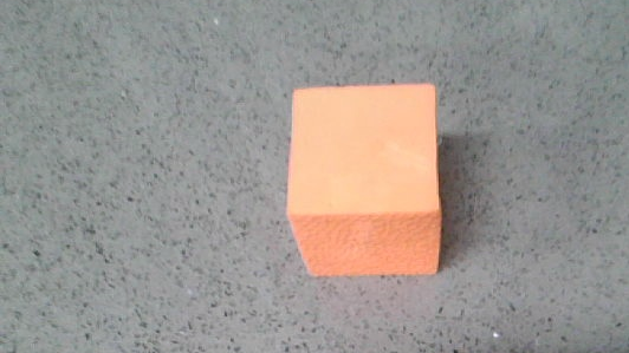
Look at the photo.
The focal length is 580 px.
Give me a length estimate for the orange block near (363, 209).
=> 0.083m
What's the minimum gripper opening that fits around the orange block near (363, 209)?
=> 0.058m
Find the distance between the orange block near (363, 209) and the camera.
=> 0.219m
